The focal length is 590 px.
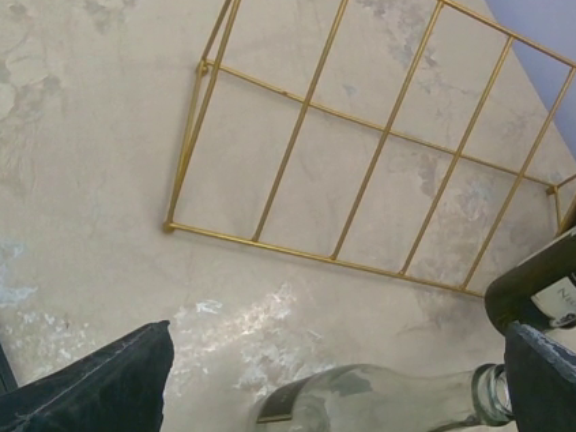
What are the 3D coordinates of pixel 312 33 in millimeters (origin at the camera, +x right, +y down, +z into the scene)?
(33, -225, 731)

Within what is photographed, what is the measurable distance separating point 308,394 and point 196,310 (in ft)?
0.530

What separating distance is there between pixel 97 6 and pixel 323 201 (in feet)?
0.995

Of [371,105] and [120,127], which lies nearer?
[120,127]

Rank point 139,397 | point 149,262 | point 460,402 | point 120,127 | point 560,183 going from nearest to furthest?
point 139,397
point 460,402
point 149,262
point 120,127
point 560,183

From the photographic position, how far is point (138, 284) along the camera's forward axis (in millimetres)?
537

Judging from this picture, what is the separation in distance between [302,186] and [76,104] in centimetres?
23.3

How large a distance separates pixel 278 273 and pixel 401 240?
0.160m

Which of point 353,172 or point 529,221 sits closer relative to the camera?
point 353,172

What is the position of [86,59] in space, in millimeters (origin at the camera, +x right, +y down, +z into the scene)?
(-192, -151, 602)

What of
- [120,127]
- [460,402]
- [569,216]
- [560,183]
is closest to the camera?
[460,402]

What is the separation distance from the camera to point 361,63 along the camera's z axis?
745 millimetres

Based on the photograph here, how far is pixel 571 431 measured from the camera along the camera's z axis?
0.098 m

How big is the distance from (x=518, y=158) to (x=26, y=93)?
605mm

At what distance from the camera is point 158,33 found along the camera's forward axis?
0.645m

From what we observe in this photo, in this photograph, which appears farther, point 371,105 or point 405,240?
point 371,105

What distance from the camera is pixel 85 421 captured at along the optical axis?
10.0 cm

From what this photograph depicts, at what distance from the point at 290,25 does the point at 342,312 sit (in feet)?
1.169

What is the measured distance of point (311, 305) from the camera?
59.1cm

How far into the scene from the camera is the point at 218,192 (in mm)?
602

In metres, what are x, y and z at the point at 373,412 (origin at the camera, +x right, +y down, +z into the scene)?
(0.056, 0.127, 0.370)

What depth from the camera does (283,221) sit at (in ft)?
2.027

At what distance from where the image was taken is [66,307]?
20.06 inches
